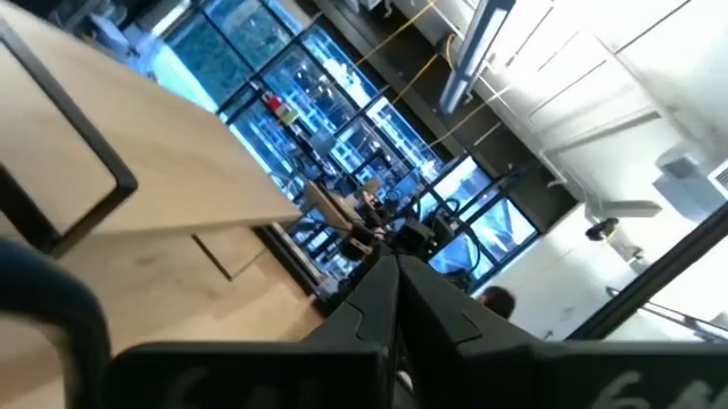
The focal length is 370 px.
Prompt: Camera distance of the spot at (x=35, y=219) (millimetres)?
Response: 150mm

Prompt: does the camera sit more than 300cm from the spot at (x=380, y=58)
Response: Yes

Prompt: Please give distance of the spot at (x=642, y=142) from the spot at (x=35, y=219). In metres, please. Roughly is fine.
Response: 3.20m

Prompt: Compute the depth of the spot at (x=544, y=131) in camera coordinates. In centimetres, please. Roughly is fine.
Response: 349cm

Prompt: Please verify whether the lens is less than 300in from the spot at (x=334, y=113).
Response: Yes

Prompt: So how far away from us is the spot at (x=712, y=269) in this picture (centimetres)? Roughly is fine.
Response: 265cm

